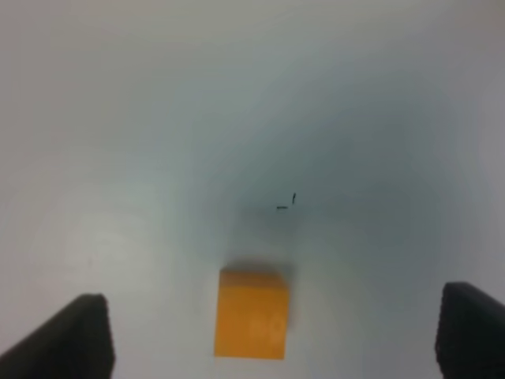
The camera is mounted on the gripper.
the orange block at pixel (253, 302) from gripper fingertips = 160 millimeters
